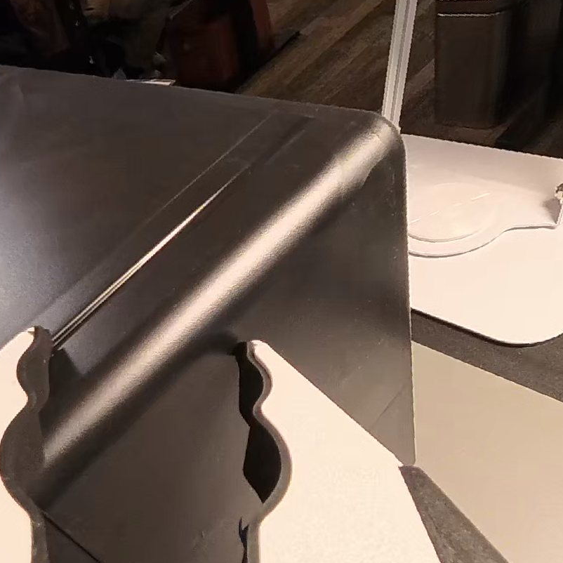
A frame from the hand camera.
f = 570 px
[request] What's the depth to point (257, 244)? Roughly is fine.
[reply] 6 inches
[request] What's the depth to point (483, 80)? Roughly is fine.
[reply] 80 inches
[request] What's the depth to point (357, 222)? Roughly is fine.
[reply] 7 inches
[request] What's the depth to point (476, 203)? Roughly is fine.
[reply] 19 inches
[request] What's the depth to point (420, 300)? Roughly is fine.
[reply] 16 inches
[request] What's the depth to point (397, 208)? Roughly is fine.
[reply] 8 inches
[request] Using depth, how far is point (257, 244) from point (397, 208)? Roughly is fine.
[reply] 2 inches
